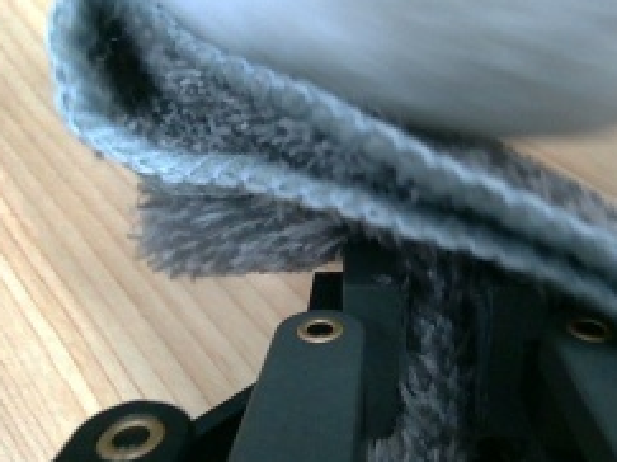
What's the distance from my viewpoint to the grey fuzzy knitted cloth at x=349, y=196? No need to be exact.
8 centimetres
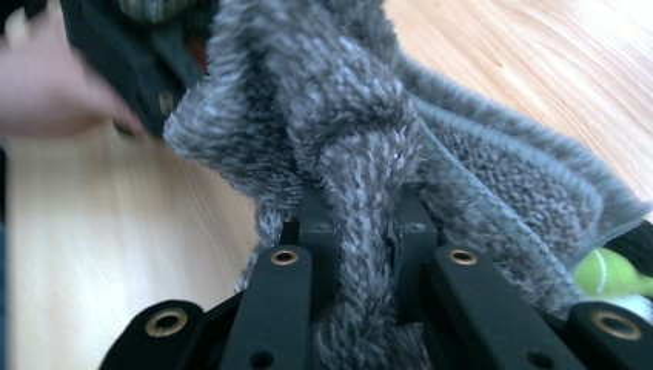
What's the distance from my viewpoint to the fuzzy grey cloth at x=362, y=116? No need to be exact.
8 centimetres
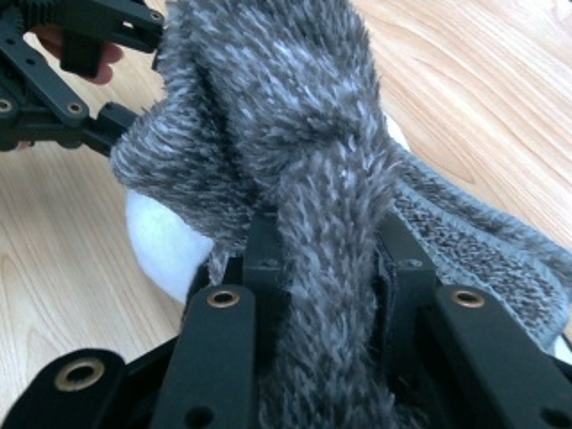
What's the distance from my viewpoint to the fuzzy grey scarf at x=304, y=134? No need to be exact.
8 centimetres
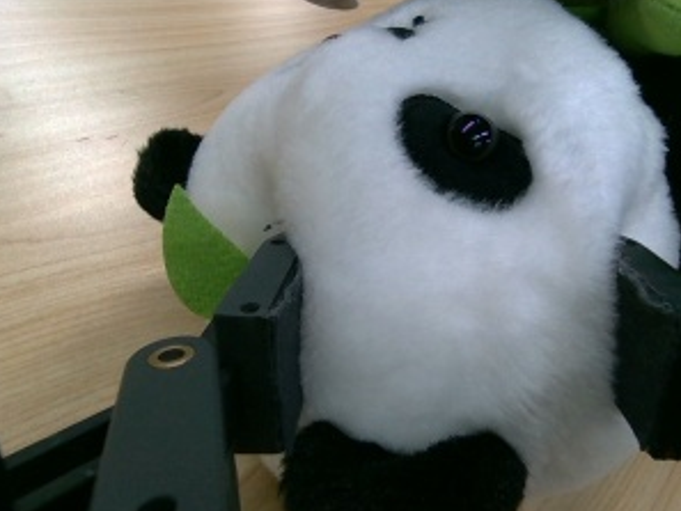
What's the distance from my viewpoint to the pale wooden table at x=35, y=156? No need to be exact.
21 centimetres
